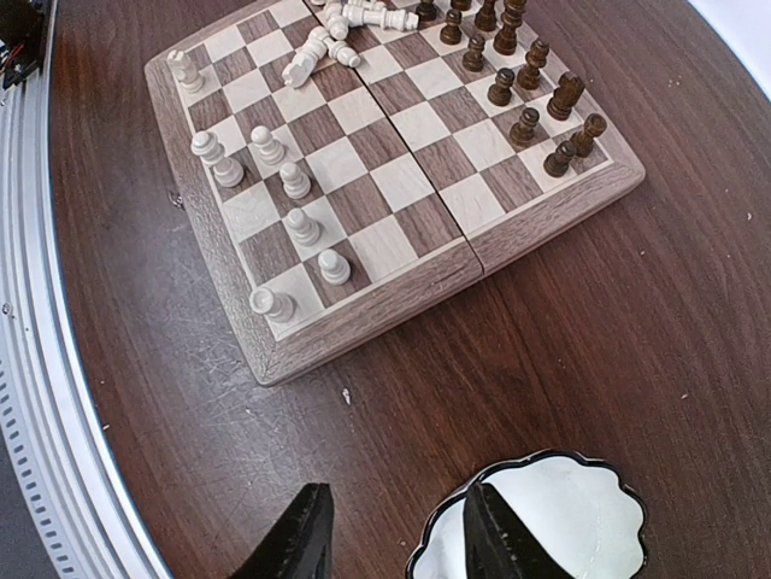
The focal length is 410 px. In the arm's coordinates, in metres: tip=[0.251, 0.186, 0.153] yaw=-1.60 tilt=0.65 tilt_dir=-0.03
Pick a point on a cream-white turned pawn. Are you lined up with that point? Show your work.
Cream-white turned pawn: pixel (335, 268)
Spot straight below the gripper: (398, 435)
Error right in the image ≈ -0.031 m
Error up in the image ≈ 0.089 m
Image right, in the arm's axes = (cos(yaw), sin(yaw)) = (cos(-1.60), sin(-1.60)) = (-0.029, -1.000)
Image up, in the arm's axes = (-sin(yaw), cos(yaw)) = (1.000, -0.029)
Move = error right · image right + error up · image up = -0.031 · (-0.029, -1.000) + 0.089 · (1.000, -0.029) = (0.090, 0.028) m
Goal = tip + move = (0.251, 0.186) + (0.090, 0.028) = (0.341, 0.214) m
Length of the move = √(0.090² + 0.028²) = 0.094 m
Lined up (within 0.02 m)? 0.094 ≥ 0.02, so no
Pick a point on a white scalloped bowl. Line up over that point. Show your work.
White scalloped bowl: pixel (584, 518)
Spot straight below the gripper: (398, 435)
Error right in the image ≈ 0.107 m
Error up in the image ≈ -0.055 m
Image right, in the arm's axes = (cos(yaw), sin(yaw)) = (cos(-1.60), sin(-1.60)) = (-0.029, -1.000)
Image up, in the arm's axes = (-sin(yaw), cos(yaw)) = (1.000, -0.029)
Move = error right · image right + error up · image up = 0.107 · (-0.029, -1.000) + (-0.055) · (1.000, -0.029) = (-0.058, -0.105) m
Goal = tip + move = (0.251, 0.186) + (-0.058, -0.105) = (0.193, 0.081) m
Length of the move = √((-0.058)² + (-0.105)²) = 0.120 m
Lined up before moving (within 0.02 m)? 0.120 ≥ 0.02, so no
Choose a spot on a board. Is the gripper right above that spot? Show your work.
Board: pixel (424, 196)
Spot straight below the gripper: (398, 435)
Error right in the image ≈ 0.018 m
Error up in the image ≈ 0.137 m
Image right, in the arm's axes = (cos(yaw), sin(yaw)) = (cos(-1.60), sin(-1.60)) = (-0.029, -1.000)
Image up, in the arm's axes = (-sin(yaw), cos(yaw)) = (1.000, -0.029)
Move = error right · image right + error up · image up = 0.018 · (-0.029, -1.000) + 0.137 · (1.000, -0.029) = (0.136, -0.022) m
Goal = tip + move = (0.251, 0.186) + (0.136, -0.022) = (0.387, 0.164) m
Length of the move = √(0.136² + (-0.022)²) = 0.138 m
Lined up (within 0.02 m)? 0.138 ≥ 0.02, so no
